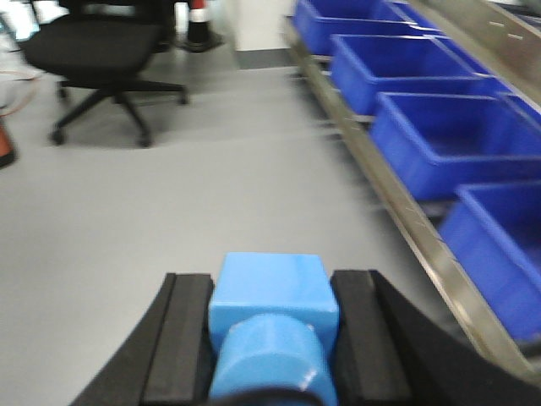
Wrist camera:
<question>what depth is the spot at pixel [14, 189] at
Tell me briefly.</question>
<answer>The spot at pixel [14, 189] sits 166.1 centimetres from the camera.</answer>
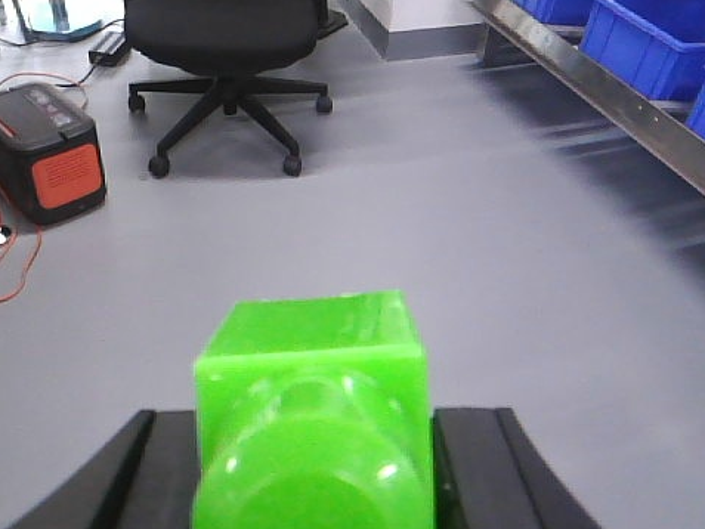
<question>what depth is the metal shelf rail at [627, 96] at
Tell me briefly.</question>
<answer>The metal shelf rail at [627, 96] sits 185.9 centimetres from the camera.</answer>
